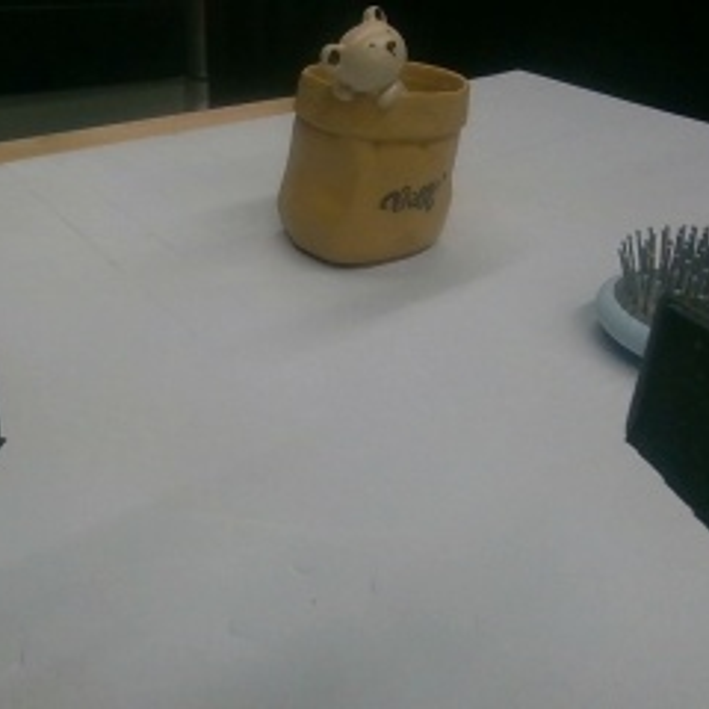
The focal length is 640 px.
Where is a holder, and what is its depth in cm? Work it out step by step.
Position in the image: (370, 163)
Opposite edges: (293, 123), (455, 156)
Apparent size = √((455 − 293)² + (156 − 123)²) = 165 px
True size ≈ 7.4 cm
Distance from the camera = focal length × true size / apparent size = 640 × 7.4 / 165 = 28.7 cm
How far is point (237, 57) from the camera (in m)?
1.90
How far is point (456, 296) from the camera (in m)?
0.28
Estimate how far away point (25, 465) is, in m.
0.19
